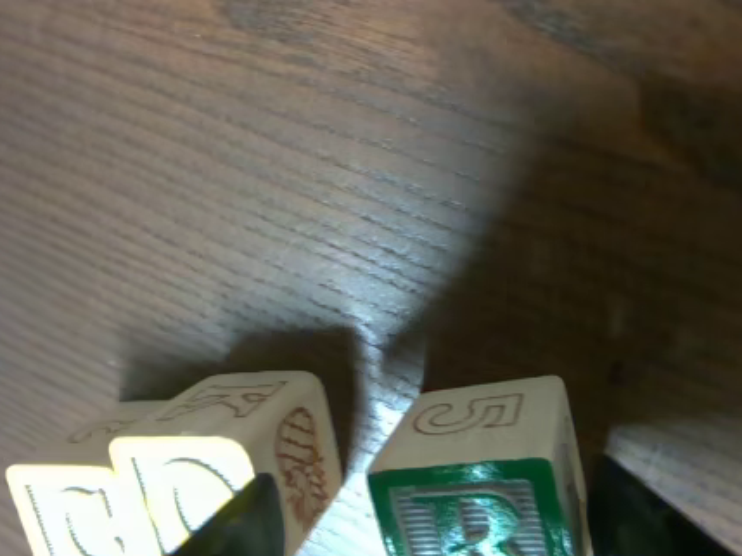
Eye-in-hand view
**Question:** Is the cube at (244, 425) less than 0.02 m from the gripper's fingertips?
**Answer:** no

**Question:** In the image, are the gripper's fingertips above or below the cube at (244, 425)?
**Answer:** below

